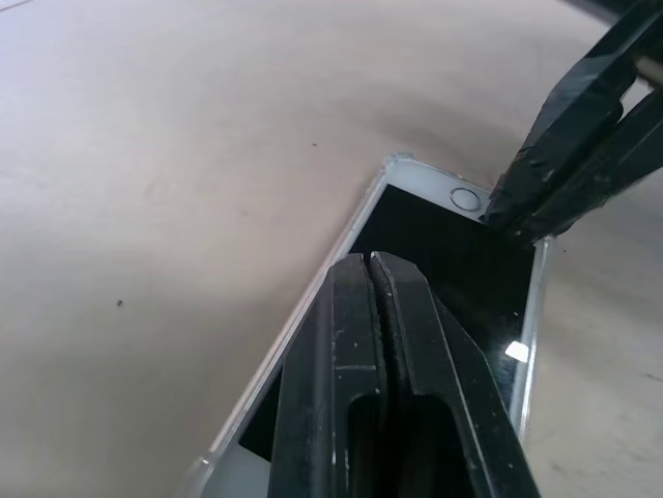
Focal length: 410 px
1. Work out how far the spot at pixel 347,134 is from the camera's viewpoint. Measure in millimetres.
Approx. 146 mm.
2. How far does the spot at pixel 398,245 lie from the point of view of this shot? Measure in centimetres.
Approx. 11.9 cm.
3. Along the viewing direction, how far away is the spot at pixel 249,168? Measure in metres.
Approx. 0.130 m.
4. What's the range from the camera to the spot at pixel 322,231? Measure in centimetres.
Approx. 11.9 cm.
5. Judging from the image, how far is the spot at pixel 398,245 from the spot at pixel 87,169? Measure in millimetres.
Approx. 95 mm.
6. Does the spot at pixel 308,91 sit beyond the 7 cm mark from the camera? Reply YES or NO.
YES.
